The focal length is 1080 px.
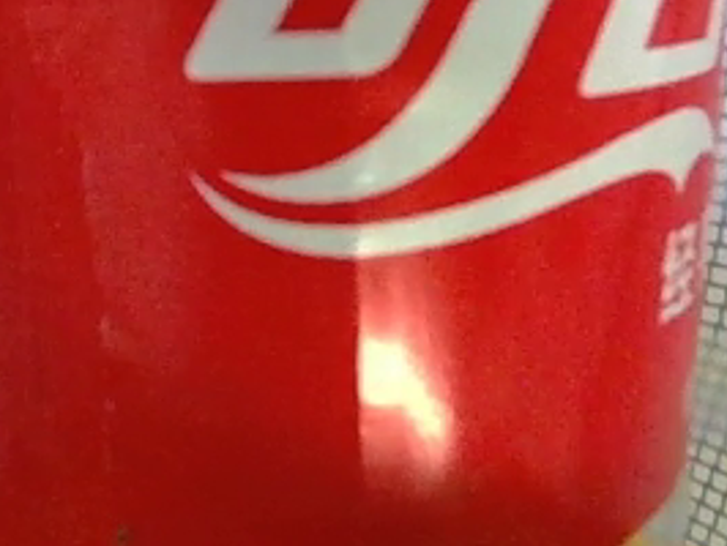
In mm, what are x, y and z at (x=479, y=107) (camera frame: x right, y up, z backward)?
(5, 8, -50)

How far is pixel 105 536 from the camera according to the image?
0.182 feet

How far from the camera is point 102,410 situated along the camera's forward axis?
0.175 ft

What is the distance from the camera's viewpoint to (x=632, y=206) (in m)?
0.06

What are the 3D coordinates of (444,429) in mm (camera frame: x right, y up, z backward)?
(4, -8, -54)

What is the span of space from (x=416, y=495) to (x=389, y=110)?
1.9cm

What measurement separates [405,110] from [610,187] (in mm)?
13

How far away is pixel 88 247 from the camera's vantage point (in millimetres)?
50

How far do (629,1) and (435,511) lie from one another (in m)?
0.03

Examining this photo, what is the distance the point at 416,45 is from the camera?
4.8 cm

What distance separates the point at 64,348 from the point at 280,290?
11mm

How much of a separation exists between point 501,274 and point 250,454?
0.049 feet

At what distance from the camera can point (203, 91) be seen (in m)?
0.05

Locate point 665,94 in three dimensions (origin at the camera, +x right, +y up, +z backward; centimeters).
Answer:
(1.6, 0.9, -5.7)

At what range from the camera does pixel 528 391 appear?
0.06 metres

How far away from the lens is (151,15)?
4.7 centimetres

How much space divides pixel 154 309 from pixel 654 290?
28 mm

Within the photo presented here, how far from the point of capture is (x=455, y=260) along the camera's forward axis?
52 millimetres
